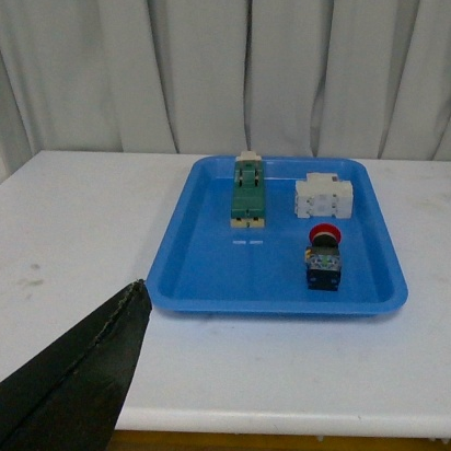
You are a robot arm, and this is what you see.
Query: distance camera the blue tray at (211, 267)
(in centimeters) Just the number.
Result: 50.6
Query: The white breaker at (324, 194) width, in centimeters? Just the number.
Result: 7.6
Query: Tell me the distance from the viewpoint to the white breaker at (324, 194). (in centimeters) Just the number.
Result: 58.0
